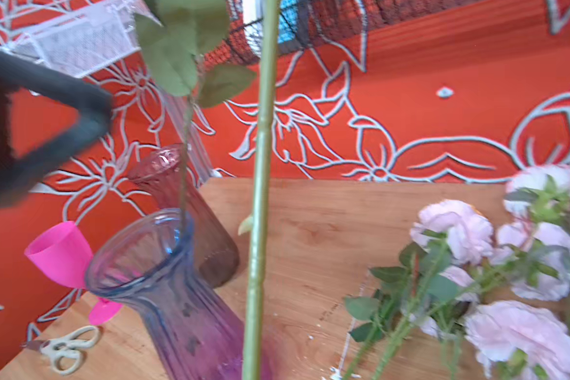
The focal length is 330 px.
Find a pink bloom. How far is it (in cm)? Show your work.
Location: (450, 219)
Edges: (448, 247), (468, 204)
Size in the image = √((468 - 448)² + (247 - 204)²) = 47 px
Real size ≈ 4.9 cm
Depth = focal length · real size / size in the image = 330 · 4.9 / 47 = 34.4 cm
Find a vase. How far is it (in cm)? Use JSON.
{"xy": [191, 334], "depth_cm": 29.4}
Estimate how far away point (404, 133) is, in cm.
56.4
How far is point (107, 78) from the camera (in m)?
0.752
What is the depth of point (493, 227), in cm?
43.5
